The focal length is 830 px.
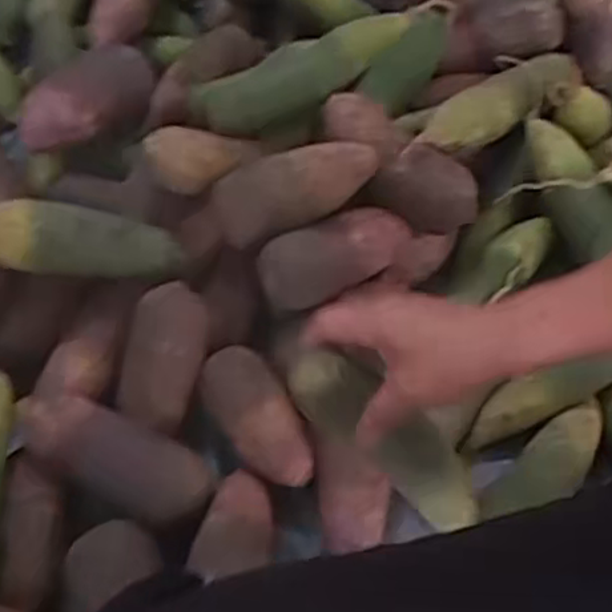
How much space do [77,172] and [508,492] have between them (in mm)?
543

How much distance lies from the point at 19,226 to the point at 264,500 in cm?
32.0

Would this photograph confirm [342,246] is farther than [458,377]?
Yes

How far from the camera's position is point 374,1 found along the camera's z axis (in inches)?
38.93

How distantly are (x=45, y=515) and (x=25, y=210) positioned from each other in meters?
0.26

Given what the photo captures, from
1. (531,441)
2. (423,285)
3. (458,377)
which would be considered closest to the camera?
(458,377)

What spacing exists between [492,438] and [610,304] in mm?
344

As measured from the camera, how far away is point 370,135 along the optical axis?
782mm

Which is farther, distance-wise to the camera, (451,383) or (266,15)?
(266,15)

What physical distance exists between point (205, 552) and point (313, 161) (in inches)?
13.99

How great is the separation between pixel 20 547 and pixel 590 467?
491mm

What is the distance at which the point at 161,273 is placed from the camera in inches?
31.28

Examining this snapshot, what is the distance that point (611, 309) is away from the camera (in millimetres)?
438

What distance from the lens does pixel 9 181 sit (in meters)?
0.94

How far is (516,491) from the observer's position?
0.72 meters

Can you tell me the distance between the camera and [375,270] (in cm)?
79.5

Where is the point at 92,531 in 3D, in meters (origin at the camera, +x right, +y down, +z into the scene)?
(-0.175, 0.185, 0.680)

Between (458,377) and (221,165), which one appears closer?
(458,377)

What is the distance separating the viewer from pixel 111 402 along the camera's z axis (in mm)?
735

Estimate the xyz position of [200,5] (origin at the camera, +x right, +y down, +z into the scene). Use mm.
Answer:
(-139, -395, 1100)

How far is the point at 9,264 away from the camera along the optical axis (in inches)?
29.22

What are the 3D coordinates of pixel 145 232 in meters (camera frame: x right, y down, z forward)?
(-0.146, -0.067, 0.760)

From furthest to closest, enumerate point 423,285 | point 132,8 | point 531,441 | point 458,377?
point 132,8 → point 423,285 → point 531,441 → point 458,377
